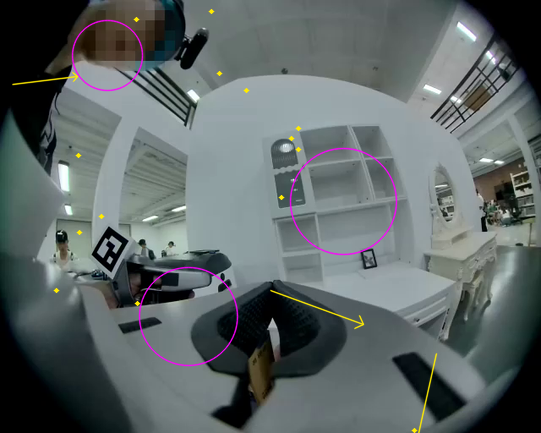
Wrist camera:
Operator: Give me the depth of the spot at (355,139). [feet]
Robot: ~2.6 feet
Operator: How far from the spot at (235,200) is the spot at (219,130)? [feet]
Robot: ~3.5 feet
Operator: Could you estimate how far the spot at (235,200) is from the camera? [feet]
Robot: ~4.2 feet
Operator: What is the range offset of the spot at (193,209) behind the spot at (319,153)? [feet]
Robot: ~1.2 feet
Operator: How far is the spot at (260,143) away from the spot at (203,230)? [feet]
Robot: ~3.8 feet
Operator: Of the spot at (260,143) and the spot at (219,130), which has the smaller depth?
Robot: The spot at (260,143)
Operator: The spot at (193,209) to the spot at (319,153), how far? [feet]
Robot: ~5.1 feet
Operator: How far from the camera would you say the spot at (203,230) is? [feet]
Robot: ~4.5 feet
